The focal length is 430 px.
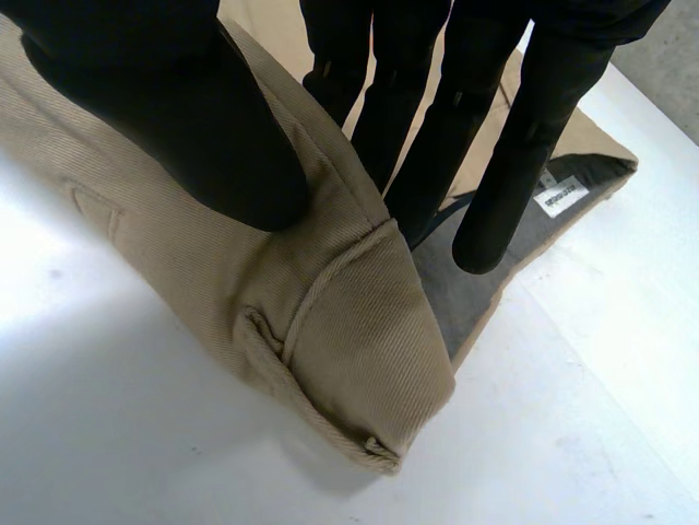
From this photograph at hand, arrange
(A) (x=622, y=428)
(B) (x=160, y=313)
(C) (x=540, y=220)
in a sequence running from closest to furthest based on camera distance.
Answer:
(B) (x=160, y=313) < (A) (x=622, y=428) < (C) (x=540, y=220)

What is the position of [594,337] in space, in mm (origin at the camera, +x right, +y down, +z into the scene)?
(127, 40, 218)

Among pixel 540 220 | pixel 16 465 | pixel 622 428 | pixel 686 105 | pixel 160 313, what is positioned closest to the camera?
pixel 16 465

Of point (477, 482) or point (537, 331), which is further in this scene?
point (537, 331)

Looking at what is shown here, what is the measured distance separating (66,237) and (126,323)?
33 millimetres

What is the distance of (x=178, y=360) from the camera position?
12.5cm

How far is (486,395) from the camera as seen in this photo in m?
0.17

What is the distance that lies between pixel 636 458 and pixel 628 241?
0.535ft

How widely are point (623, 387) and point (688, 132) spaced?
53.9cm

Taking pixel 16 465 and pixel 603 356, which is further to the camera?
pixel 603 356

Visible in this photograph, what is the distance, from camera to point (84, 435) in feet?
0.35

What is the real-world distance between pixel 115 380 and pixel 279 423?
0.155 ft

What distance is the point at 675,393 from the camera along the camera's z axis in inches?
8.77

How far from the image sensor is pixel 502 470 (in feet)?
0.50

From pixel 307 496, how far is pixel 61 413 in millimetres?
68

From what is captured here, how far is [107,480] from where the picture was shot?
0.11 m

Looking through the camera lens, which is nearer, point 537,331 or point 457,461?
point 457,461

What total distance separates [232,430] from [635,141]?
493 millimetres

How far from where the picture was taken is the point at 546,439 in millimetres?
168

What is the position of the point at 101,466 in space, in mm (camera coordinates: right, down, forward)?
(-61, 52, 106)

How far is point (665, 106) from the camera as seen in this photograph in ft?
1.91

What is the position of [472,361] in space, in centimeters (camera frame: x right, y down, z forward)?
(5.1, 4.1, 17.4)

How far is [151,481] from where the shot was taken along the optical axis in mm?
109
